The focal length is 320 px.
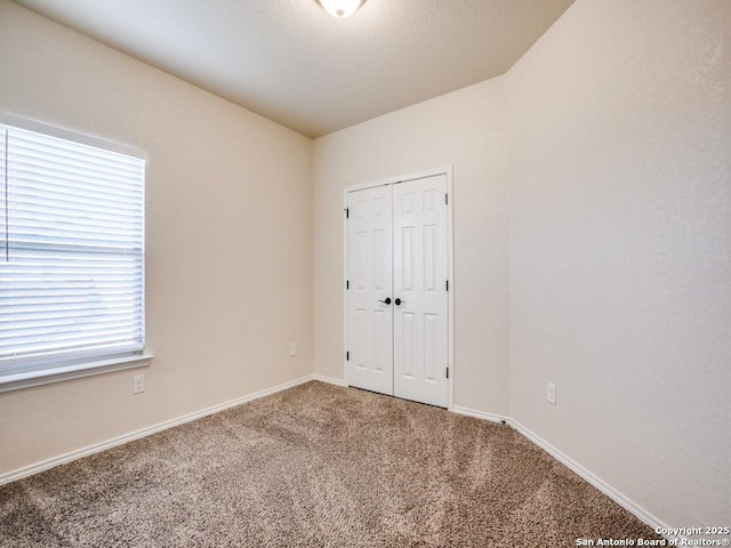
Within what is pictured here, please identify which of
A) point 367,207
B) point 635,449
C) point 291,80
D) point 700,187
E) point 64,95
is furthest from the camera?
point 367,207

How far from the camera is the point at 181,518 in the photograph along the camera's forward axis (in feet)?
5.07

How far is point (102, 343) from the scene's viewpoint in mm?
2191

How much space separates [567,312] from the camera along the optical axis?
6.54 ft

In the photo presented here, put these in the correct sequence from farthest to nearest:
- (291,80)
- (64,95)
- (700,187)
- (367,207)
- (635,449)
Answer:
(367,207) → (291,80) → (64,95) → (635,449) → (700,187)

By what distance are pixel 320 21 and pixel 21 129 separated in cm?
189

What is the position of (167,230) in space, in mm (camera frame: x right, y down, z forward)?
(-1556, -345, 2512)

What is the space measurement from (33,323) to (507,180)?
337 cm

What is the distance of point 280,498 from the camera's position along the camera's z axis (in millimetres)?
1686

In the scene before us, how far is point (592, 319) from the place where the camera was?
180 centimetres

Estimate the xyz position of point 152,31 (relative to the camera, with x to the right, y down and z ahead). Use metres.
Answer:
(-1.38, -1.57, 2.07)

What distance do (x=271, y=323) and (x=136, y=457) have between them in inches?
58.6

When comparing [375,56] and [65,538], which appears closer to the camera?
[65,538]

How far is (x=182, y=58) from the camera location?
2.34m

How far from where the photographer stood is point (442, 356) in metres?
2.86

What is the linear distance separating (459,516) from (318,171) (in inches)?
134

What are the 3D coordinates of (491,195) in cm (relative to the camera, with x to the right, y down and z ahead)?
(104, -64, 263)

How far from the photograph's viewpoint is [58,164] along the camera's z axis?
79.4 inches

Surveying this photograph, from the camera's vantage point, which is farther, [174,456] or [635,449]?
[174,456]

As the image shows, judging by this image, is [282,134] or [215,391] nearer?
[215,391]

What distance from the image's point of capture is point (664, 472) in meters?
1.41

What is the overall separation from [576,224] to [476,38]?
1412 millimetres

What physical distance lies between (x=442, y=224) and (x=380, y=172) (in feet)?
2.89
